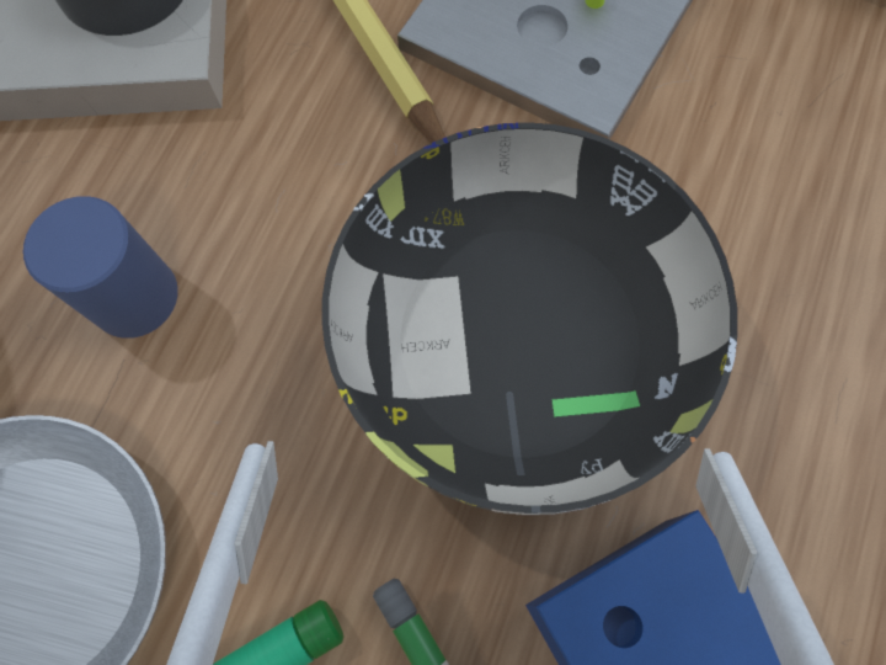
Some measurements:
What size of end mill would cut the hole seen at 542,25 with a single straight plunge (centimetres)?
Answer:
About 1.8 centimeters.
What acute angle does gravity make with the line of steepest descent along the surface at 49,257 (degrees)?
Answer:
About 90 degrees.
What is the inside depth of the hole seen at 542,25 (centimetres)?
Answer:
About 0.3 centimeters.
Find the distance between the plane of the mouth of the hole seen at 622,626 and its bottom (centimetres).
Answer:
About 0.8 centimeters.
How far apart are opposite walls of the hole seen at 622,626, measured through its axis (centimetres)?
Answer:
About 1.0 centimeters.
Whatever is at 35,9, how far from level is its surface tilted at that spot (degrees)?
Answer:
About 0 degrees.
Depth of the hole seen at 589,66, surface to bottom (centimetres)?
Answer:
About 0.5 centimeters.
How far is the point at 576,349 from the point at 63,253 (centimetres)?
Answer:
About 14.9 centimeters.
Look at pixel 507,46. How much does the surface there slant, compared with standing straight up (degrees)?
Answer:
About 90 degrees.
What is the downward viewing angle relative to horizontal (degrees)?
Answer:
About 72 degrees.
